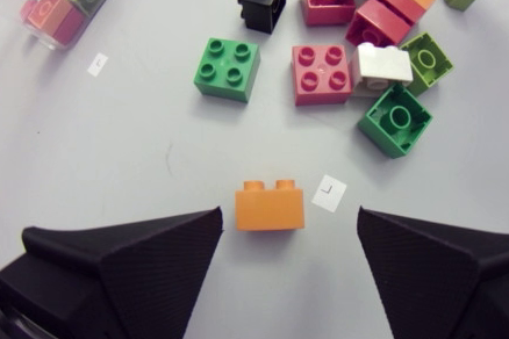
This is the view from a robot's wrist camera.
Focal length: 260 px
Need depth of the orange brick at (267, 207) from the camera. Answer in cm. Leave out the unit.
11.8

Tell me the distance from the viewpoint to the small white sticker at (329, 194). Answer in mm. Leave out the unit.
152

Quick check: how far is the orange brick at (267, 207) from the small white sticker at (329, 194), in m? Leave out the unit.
0.048

